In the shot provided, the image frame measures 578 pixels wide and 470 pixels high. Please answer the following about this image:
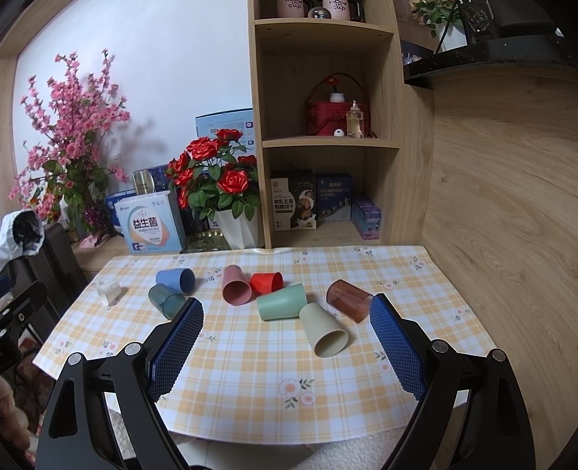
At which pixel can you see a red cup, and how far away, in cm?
(266, 282), 54.7 cm

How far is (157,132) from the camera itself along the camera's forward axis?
2.986 feet

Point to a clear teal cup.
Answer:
(166, 300)

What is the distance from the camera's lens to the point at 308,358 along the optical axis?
40.6cm

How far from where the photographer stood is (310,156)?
3.213ft

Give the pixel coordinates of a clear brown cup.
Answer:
(349, 299)

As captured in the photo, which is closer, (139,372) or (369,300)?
(139,372)

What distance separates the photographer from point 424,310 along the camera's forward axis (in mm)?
487

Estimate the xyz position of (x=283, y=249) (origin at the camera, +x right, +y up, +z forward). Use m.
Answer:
(-0.019, -0.049, 0.766)

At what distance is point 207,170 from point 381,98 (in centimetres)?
63.3

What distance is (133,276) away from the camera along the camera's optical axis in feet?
2.159

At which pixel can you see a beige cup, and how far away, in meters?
(324,330), 0.388 meters

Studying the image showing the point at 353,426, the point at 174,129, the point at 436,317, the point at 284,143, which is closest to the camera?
the point at 353,426

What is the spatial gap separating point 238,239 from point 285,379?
0.498 metres

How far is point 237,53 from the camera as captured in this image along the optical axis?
0.765m

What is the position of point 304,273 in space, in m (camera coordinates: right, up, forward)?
(0.044, -0.111, 0.660)

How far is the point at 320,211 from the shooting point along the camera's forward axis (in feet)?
3.307

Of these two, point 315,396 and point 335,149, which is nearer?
point 315,396

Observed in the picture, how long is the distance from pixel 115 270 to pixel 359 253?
89.3cm

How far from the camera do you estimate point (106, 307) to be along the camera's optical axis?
0.513 m

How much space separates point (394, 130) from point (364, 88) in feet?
1.035

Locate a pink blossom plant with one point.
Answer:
(70, 140)

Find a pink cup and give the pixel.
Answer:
[235,289]
